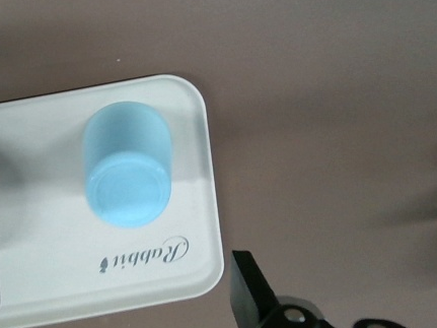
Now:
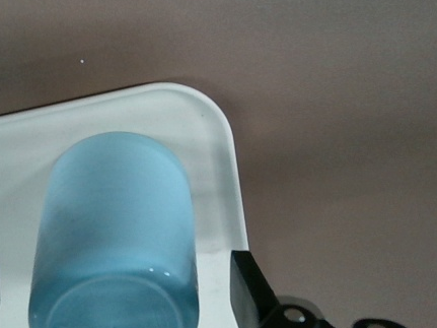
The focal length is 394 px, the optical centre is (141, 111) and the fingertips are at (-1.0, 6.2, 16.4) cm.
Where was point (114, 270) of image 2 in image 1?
[128, 162]
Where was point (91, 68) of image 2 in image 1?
[119, 63]
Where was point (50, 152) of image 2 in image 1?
[88, 113]
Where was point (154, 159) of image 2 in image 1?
[152, 117]
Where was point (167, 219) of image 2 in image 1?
[158, 144]
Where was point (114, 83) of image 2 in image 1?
[133, 73]
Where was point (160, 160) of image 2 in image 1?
[155, 118]
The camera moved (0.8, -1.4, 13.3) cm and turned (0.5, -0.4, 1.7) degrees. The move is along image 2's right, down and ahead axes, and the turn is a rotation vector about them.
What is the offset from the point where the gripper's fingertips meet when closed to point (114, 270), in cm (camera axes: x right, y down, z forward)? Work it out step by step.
Same point in image 1: (128, 162)
Lens distortion: small
Without the rotation = (128, 162) rotated by (-0.5, 0.4, -1.7) degrees = (132, 166)
Parallax in y = 166 - 270 = -104 px
Pixels from centre = 166 - 111 = 55 px
Depth = (focal length · move down - pixels from centre · move ahead) / parallax = (394 · (-1.4) - 55 · 13.3) / (-104) = (-551.6 - 731.5) / (-104) = -1283.1 / (-104) = 12.3 cm
Right of the camera = (x - centre x) · depth / focal length = (114 - 141) · 12.3 / 394 = -0.8 cm
Down from the camera = (y - centre y) · depth / focal length = (270 - 111) · 12.3 / 394 = 5.0 cm
From the fingertips = (right, down, depth) - fingertips = (-0.8, 5.0, 12.3) - (-1.0, 6.2, 16.4) = (0.2, -1.2, -4.1) cm
Would the fingertips close on that exact spot? maybe
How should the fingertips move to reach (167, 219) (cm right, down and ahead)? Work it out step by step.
Same point in image 1: (158, 144)
Lens distortion: small
Without the rotation = (158, 144) rotated by (-0.5, 0.4, -1.7) degrees = (162, 147)
Parallax in y = 147 - 219 = -72 px
Pixels from centre = 147 - 111 = 36 px
Depth = (focal length · move down - pixels from centre · move ahead) / parallax = (394 · (-1.4) - 36 · 13.3) / (-72) = (-551.6 - 478.8) / (-72) = -1030.4 / (-72) = 14.3 cm
Right of the camera = (x - centre x) · depth / focal length = (167 - 141) · 14.3 / 394 = 0.9 cm
Down from the camera = (y - centre y) · depth / focal length = (219 - 111) · 14.3 / 394 = 3.9 cm
From the fingertips = (right, down, depth) - fingertips = (0.9, 3.9, 14.3) - (-1.0, 6.2, 16.4) = (1.9, -2.3, -2.1) cm
Would the fingertips close on that exact spot? no
